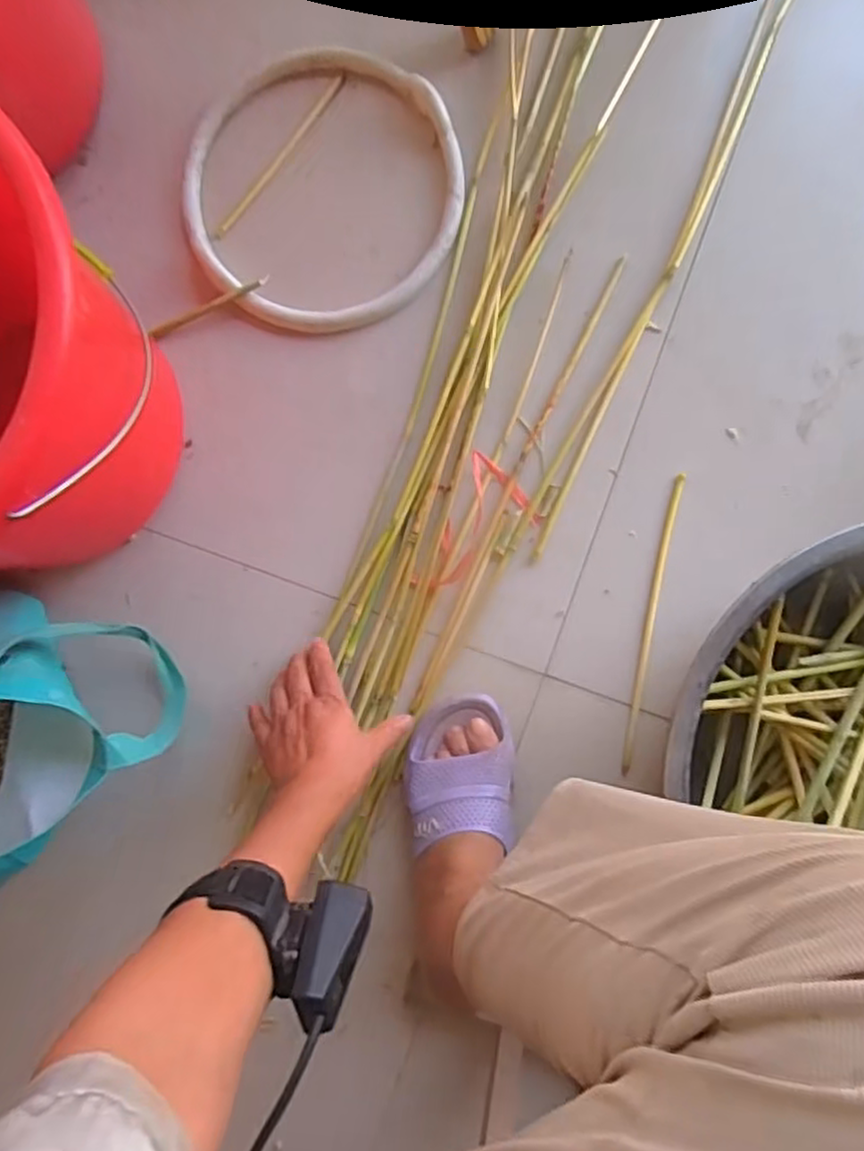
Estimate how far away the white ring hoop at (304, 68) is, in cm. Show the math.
Edges: (322, 47), (322, 335)
True size ≈ 26.4 cm
Apparent size = 335 - 47 = 288 px
Focal length ≈ 700 px
Depth = focal length × true size / apparent size = 700 × 26.4 / 288 = 64.2 cm
